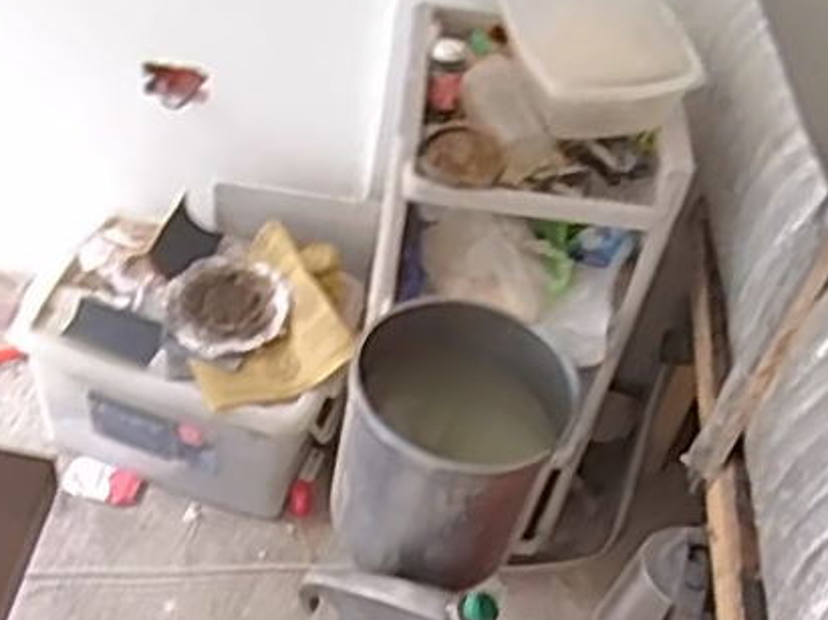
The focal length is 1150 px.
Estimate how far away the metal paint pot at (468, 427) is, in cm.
42.1
